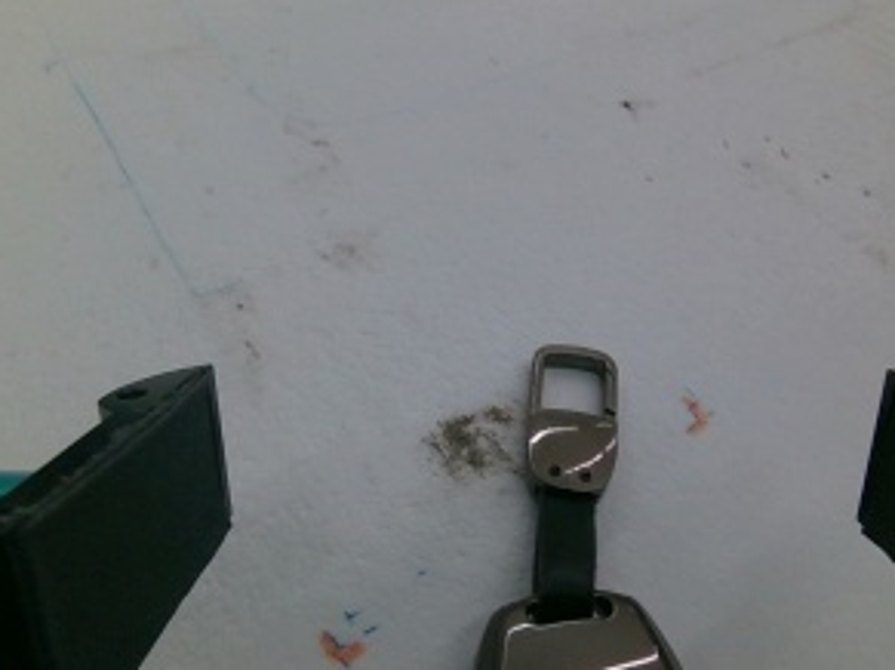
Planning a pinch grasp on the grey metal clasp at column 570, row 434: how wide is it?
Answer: approximately 2.0 centimetres
